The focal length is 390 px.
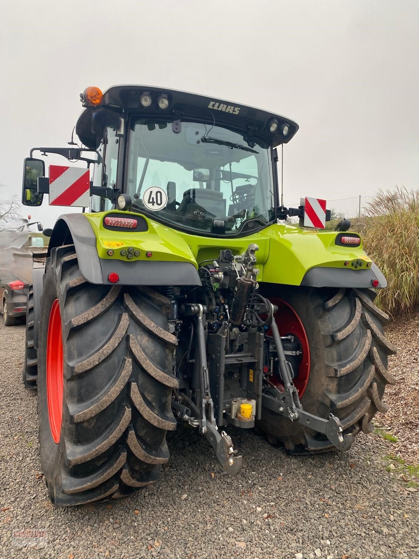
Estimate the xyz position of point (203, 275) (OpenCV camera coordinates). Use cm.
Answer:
(-4, -3, 266)

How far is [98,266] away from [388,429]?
113 inches

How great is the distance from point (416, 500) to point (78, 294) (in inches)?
91.6

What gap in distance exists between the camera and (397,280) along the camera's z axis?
576cm

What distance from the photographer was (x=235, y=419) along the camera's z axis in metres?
2.43

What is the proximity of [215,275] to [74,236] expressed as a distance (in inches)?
36.1

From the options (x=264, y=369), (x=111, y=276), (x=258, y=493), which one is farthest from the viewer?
(x=264, y=369)

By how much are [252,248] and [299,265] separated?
38 centimetres

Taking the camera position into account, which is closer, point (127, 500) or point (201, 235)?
point (127, 500)

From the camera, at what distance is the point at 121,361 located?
195 centimetres

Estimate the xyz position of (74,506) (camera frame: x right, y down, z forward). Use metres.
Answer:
(-0.78, 1.31, 2.23)

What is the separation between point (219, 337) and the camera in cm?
245

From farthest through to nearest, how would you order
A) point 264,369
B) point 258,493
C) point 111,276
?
1. point 264,369
2. point 258,493
3. point 111,276

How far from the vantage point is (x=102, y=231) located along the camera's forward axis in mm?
2068

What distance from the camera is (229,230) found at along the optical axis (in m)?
2.88

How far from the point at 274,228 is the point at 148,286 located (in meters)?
1.34

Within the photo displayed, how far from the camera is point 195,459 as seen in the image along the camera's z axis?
107 inches

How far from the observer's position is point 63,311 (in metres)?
2.03

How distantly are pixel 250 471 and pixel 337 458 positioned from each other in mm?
680

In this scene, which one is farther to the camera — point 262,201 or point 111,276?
point 262,201

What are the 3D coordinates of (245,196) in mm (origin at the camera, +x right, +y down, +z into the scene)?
(287, -659, 3061)

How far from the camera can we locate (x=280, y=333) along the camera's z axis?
309 cm
